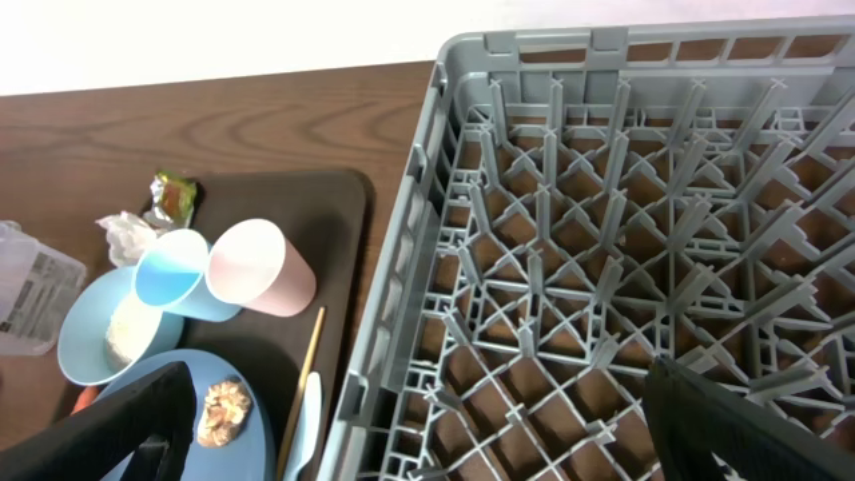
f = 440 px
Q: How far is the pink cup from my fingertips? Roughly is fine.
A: 35 cm
